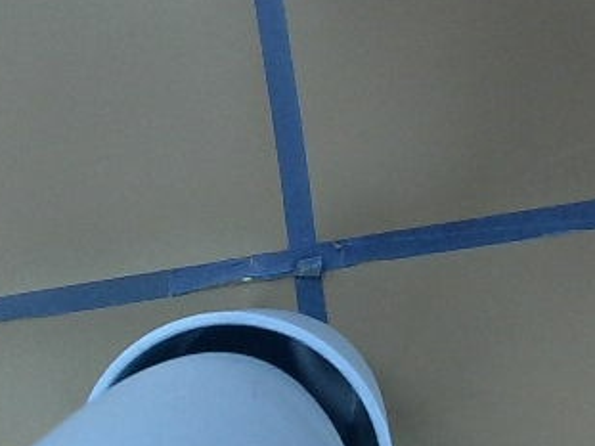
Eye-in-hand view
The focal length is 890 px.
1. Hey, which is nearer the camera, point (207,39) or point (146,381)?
point (146,381)
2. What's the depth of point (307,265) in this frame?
315 millimeters
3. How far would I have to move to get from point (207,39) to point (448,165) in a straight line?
95 millimeters
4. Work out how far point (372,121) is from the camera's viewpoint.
313 millimeters
